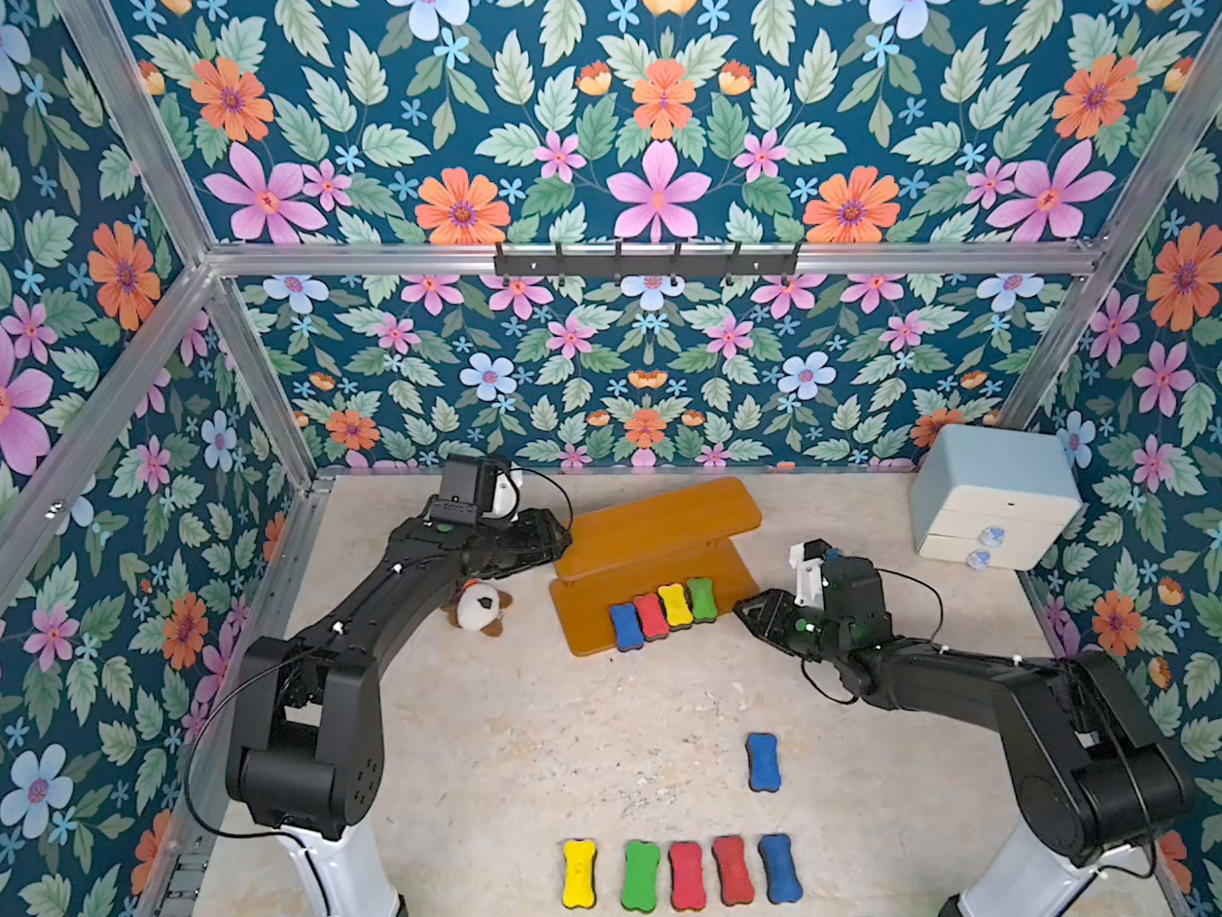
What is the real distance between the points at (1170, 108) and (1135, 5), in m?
0.135
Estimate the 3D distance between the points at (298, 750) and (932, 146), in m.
0.940
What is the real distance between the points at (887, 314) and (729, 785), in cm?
70.4
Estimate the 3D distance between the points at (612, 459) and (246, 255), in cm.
62.6
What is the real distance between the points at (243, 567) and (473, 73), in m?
0.764
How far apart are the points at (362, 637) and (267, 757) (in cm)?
10.3
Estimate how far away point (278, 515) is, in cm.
121.9
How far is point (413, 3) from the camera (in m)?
0.744
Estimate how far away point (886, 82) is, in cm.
80.4
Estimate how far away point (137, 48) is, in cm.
77.8
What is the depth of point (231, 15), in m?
0.753
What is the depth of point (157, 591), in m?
0.904
